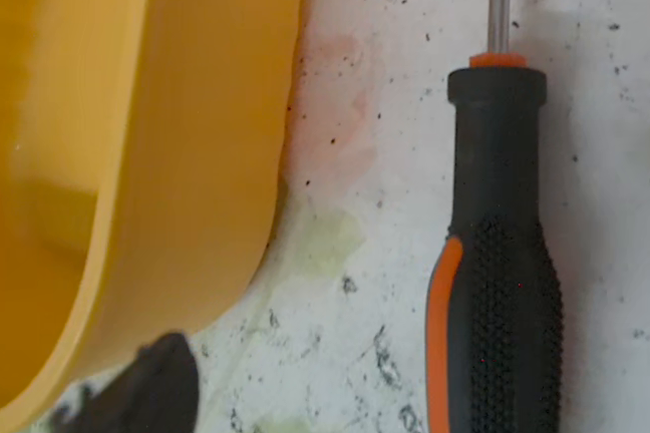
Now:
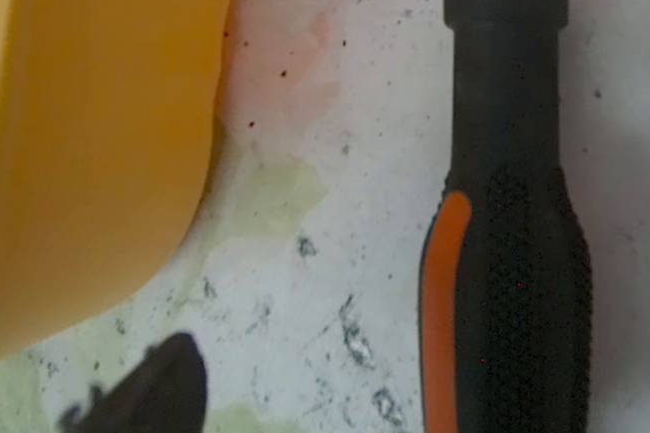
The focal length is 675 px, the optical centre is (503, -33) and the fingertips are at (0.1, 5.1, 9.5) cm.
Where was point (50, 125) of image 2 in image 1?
[161, 180]
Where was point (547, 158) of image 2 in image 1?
[526, 211]
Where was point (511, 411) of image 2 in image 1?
[492, 412]
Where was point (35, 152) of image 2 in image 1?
[150, 200]
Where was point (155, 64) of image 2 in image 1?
[235, 133]
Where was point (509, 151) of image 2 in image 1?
[494, 205]
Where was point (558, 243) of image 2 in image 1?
[531, 279]
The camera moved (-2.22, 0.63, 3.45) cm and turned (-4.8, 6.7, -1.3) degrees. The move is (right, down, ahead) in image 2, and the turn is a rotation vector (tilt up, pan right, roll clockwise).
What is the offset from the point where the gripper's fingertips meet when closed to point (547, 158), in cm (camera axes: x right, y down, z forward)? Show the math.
Match in image 1: (526, 211)
Lens distortion: small
With the camera's turn undone = (526, 211) rotated by (4.8, -6.7, 1.3) degrees = (443, 149)
Parallax in x = 443 - 547 = -104 px
Pixels from centre = 443 - 503 = -60 px
Depth = (focal length * move right - pixels from centre * move ahead) / parallax = (675 * (-2.22) - (-60) * 3.45) / (-104) = (-1498.5 - (-207)) / (-104) = -1291.5 / (-104) = 12.4 cm
Right of the camera: about 0.8 cm
Down from the camera: about 3.3 cm
Offset = (right, down, depth) - fingertips = (0.8, 3.3, 12.4) - (0.1, 5.1, 9.5) = (0.7, -1.8, 2.9) cm
Between the fingers? no
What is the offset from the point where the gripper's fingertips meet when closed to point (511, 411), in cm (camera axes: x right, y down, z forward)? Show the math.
Match in image 1: (492, 412)
Lens distortion: small
With the camera's turn undone = (492, 412) rotated by (4.8, -6.7, 1.3) degrees = (406, 337)
Parallax in x = 406 - 511 = -105 px
Pixels from centre = 406 - 503 = -97 px
Depth = (focal length * move right - pixels from centre * move ahead) / parallax = (675 * (-2.22) - (-97) * 3.45) / (-105) = (-1498.5 - (-334.65)) / (-105) = -1163.85 / (-105) = 11.1 cm
Right of the camera: about 0.1 cm
Down from the camera: about 6.8 cm
Offset = (right, down, depth) - fingertips = (0.1, 6.8, 11.1) - (0.1, 5.1, 9.5) = (0.0, 1.7, 1.6) cm
Between the fingers? no
